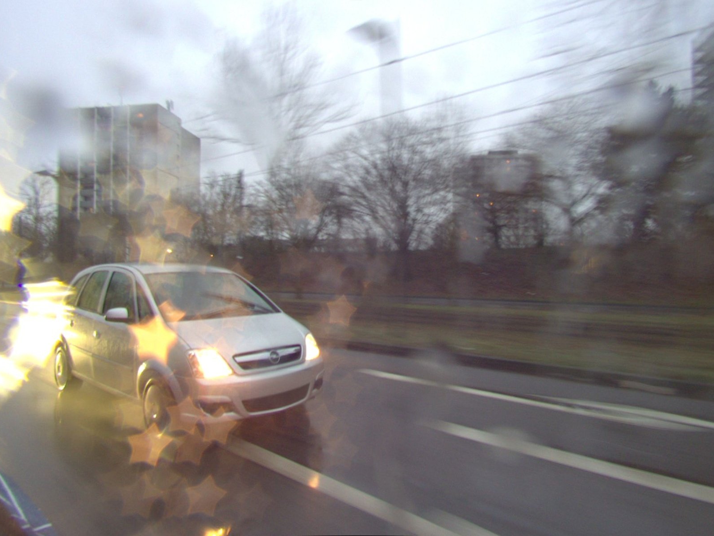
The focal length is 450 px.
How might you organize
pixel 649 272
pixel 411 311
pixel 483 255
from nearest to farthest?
1. pixel 411 311
2. pixel 649 272
3. pixel 483 255

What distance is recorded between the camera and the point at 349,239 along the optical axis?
5044cm

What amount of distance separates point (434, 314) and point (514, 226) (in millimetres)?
27310

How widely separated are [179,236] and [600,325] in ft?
187

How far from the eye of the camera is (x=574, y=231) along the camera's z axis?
28.3 meters

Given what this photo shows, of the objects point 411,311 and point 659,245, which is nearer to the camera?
point 411,311

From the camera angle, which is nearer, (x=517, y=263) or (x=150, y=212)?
(x=517, y=263)

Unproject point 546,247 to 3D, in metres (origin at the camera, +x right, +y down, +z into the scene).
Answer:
(14.73, -1.57, 34.40)

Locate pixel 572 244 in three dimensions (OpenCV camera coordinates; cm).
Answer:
(1640, -171, 3369)

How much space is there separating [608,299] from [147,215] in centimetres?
3570

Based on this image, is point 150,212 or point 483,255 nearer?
point 483,255

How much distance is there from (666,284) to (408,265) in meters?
17.2

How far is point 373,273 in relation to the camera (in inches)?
1559

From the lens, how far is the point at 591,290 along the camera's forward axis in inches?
1051

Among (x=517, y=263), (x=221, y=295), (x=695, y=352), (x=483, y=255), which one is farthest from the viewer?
(x=483, y=255)

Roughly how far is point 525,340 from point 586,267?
81.2 ft

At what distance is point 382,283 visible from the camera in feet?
120

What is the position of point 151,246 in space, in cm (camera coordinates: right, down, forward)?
(-2663, -274, 5786)

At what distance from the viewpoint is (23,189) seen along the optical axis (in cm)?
2382

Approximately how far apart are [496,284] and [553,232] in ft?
25.7

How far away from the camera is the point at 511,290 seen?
97.3ft

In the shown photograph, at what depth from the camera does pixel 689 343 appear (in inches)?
307

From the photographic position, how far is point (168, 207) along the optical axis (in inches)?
1908
